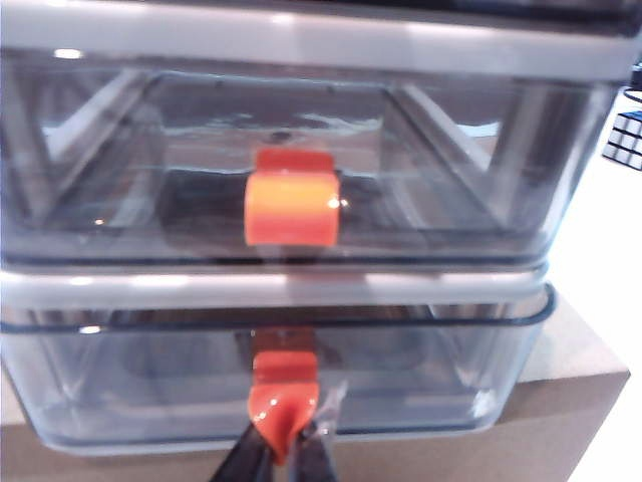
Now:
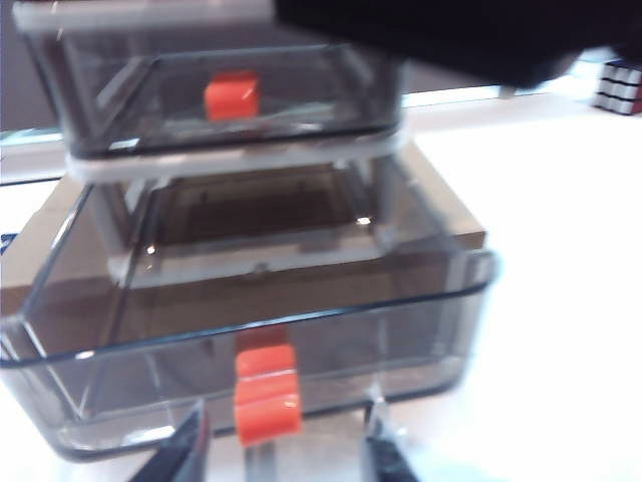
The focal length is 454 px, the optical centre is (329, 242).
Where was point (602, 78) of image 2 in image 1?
[614, 128]
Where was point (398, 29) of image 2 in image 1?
moved
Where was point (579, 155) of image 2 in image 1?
[605, 209]
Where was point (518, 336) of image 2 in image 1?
[597, 458]
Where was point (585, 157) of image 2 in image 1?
[611, 212]
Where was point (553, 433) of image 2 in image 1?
out of view
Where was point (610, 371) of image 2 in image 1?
out of view
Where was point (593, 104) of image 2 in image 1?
[604, 152]
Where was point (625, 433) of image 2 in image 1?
out of view
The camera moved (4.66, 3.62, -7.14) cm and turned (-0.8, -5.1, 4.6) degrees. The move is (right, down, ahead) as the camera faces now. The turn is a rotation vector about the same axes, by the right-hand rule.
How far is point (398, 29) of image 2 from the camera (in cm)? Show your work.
Match in image 1: it moved, so can't triangulate
Estimated depth ≈ 13.2 cm
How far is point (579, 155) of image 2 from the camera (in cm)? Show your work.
Match in image 1: (605, 209)
Lens distortion: small
Corrected for the turn = (605, 209) rotated by (0.8, 5.1, -4.6) degrees = (660, 175)
Parallax in x = 660 - 579 = 81 px
Pixels from centre = 660 - 329 = 331 px
Depth = (focal length × move right - pixels from centre × move ahead) / parallax = (454 × 4.66 - 331 × (-7.14)) / 81 = (2115.64 - (-2363.34)) / 81 = 4478.98 / 81 = 55.3 cm
